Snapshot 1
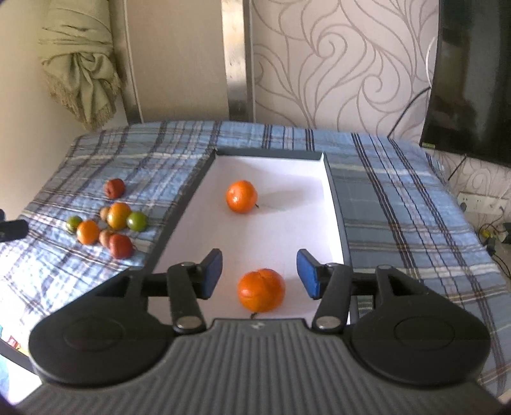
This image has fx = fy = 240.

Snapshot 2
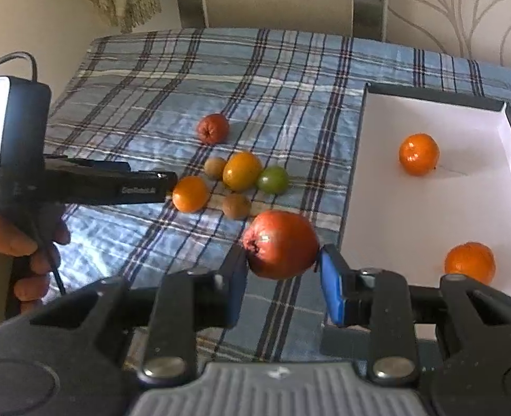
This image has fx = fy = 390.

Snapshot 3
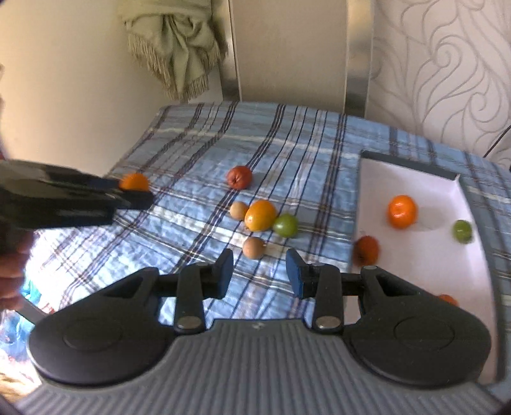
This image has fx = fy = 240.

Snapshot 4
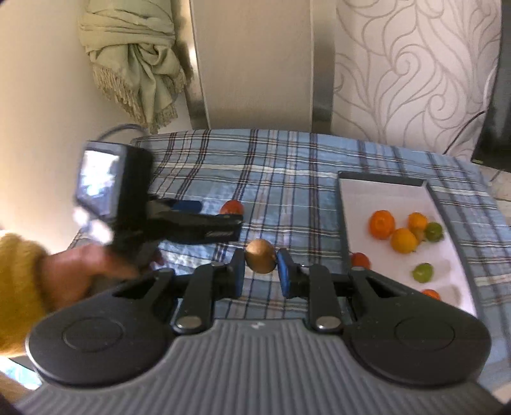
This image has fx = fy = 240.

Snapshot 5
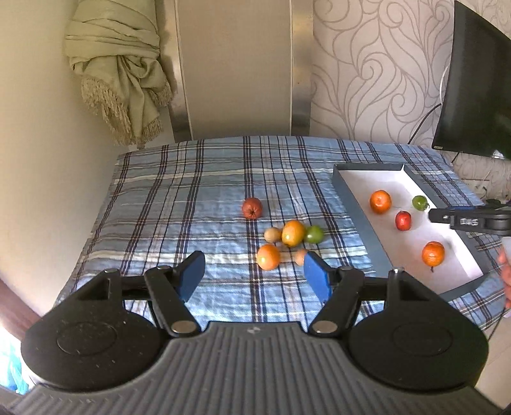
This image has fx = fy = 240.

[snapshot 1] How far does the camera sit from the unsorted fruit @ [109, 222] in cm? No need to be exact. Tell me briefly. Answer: The estimated depth of the unsorted fruit @ [109, 222] from the camera is 27 cm.
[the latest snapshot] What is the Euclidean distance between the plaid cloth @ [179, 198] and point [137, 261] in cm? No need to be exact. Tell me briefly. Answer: The distance of the plaid cloth @ [179, 198] from point [137, 261] is about 15 cm.
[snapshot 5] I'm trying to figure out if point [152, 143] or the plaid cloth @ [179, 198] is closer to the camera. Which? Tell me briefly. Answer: For point [152, 143] versus the plaid cloth @ [179, 198], closer to the camera is the plaid cloth @ [179, 198].
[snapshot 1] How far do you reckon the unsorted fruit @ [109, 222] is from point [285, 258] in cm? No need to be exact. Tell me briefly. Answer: The unsorted fruit @ [109, 222] and point [285, 258] are 23 cm apart.
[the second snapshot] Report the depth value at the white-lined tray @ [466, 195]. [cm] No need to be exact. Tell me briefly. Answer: The white-lined tray @ [466, 195] appears at a camera distance of 33 cm.
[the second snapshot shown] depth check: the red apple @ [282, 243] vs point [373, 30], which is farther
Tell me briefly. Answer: Given the red apple @ [282, 243] and point [373, 30], the farther one from the lens is point [373, 30].
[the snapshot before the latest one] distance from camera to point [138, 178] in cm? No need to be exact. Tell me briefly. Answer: The distance from the camera to point [138, 178] is 16 cm.
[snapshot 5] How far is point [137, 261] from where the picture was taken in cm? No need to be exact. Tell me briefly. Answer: The distance from the camera to point [137, 261] is 32 cm.
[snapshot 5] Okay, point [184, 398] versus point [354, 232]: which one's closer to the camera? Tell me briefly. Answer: Between point [184, 398] and point [354, 232], the lens is nearest to point [184, 398].
